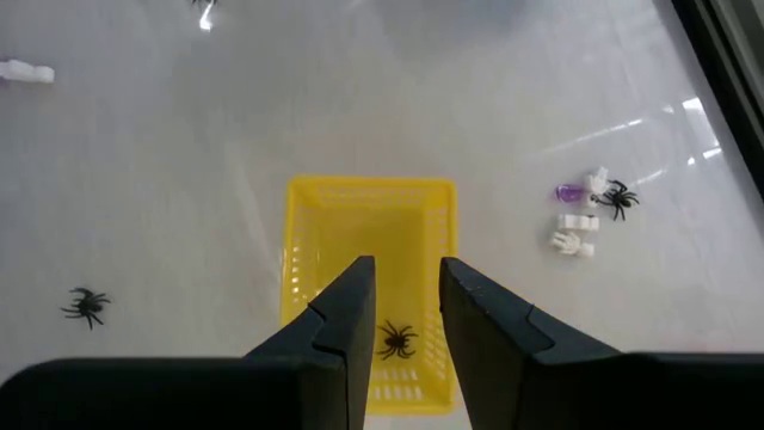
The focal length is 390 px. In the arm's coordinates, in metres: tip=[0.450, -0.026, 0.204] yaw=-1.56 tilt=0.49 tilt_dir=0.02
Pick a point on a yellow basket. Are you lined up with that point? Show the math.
Yellow basket: pixel (380, 216)
Spot straight below the gripper: (396, 268)
Gap right in the image ≈ -0.013 m
Gap up in the image ≈ 0.040 m
Image right, in the arm's axes = (cos(yaw), sin(yaw)) = (cos(-1.56), sin(-1.56)) = (0.011, -1.000)
Image up, in the arm's axes = (-sin(yaw), cos(yaw)) = (1.000, 0.011)
Move = gap right · image right + gap up · image up = -0.013 · (0.011, -1.000) + 0.040 · (1.000, 0.011) = (0.040, 0.013) m
Goal = tip + move = (0.450, -0.026) + (0.040, 0.013) = (0.490, -0.013) m
Length of the move = √(0.040² + 0.013²) = 0.042 m
Lined up (within 0.02 m)? 0.042 ≥ 0.02, so no
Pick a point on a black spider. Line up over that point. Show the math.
Black spider: pixel (618, 196)
Spot straight below the gripper: (396, 268)
Gap right in the image ≈ 0.186 m
Gap up in the image ≈ 0.059 m
Image right, in the arm's axes = (cos(yaw), sin(yaw)) = (cos(-1.56), sin(-1.56)) = (0.011, -1.000)
Image up, in the arm's axes = (-sin(yaw), cos(yaw)) = (1.000, 0.011)
Move = gap right · image right + gap up · image up = 0.186 · (0.011, -1.000) + 0.059 · (1.000, 0.011) = (0.061, -0.185) m
Goal = tip + move = (0.450, -0.026) + (0.061, -0.185) = (0.511, -0.211) m
Length of the move = √(0.061² + (-0.185)²) = 0.195 m
Already lined up (within 0.02 m)? 0.195 ≥ 0.02, so no
